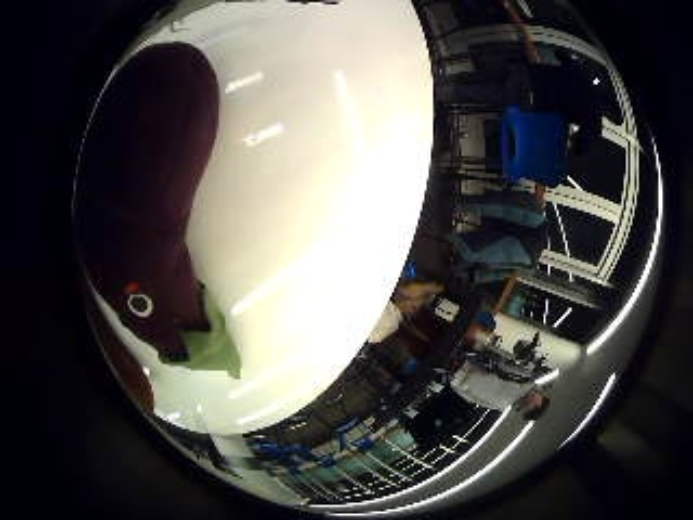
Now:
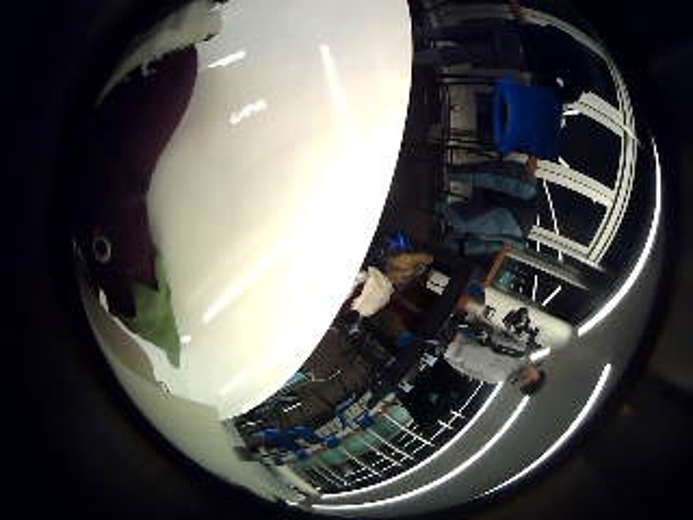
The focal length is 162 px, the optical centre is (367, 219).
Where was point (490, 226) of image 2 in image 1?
[499, 255]
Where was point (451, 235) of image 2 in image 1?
[461, 264]
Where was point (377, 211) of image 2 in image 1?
[399, 269]
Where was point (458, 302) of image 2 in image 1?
[466, 331]
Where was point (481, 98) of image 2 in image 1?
[490, 126]
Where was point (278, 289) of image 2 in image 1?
[320, 333]
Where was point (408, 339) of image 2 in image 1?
[414, 366]
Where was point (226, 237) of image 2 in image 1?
[289, 302]
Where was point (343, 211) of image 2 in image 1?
[373, 274]
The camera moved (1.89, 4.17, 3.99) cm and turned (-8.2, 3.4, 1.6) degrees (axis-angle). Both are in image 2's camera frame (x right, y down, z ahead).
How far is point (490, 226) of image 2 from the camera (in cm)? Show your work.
In image 1: (499, 255)
Lens distortion: too large to triangulate
Estimated depth ~ 86.3 cm
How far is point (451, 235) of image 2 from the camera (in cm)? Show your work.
In image 1: (461, 264)
Lens distortion: too large to triangulate
Estimated depth ~ 128.0 cm
